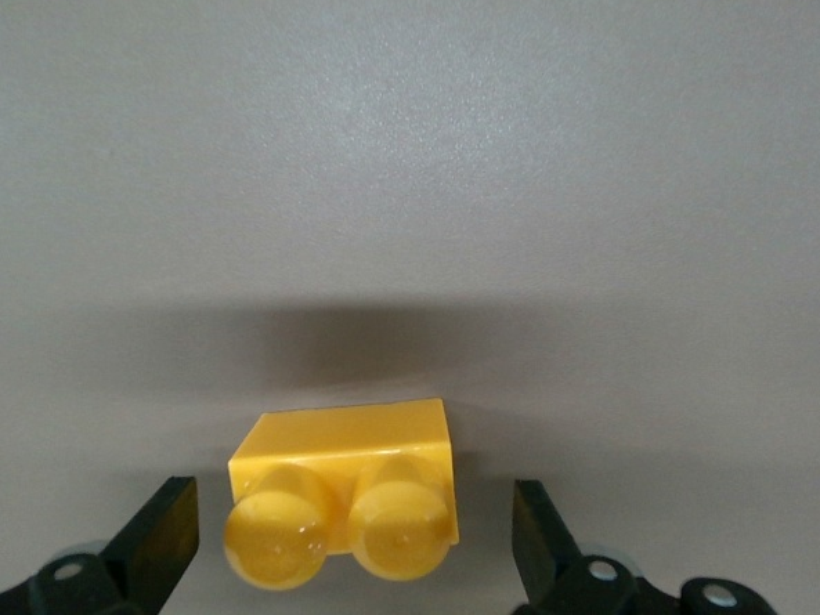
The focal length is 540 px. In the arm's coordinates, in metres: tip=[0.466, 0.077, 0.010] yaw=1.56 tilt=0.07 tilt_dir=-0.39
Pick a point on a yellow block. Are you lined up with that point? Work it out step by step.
Yellow block: pixel (346, 491)
Spot straight below the gripper: (357, 491)
Offset right in the image ≈ -0.001 m
Offset up in the image ≈ 0.011 m
Image right, in the arm's axes = (cos(yaw), sin(yaw)) = (cos(1.56), sin(1.56)) = (0.011, 1.000)
Image up, in the arm's axes = (-sin(yaw), cos(yaw)) = (-1.000, 0.011)
Move = offset right × image right + offset up × image up = -0.001 × (0.011, 1.000) + 0.011 × (-1.000, 0.011) = (-0.011, -0.001) m
Goal = tip + move = (0.466, 0.077) + (-0.011, -0.001) = (0.455, 0.076) m
Distance to move = √((-0.011)² + (-0.001)²) = 0.011 m
Lined up (within 0.02 m)? 0.011 < 0.02, so yes
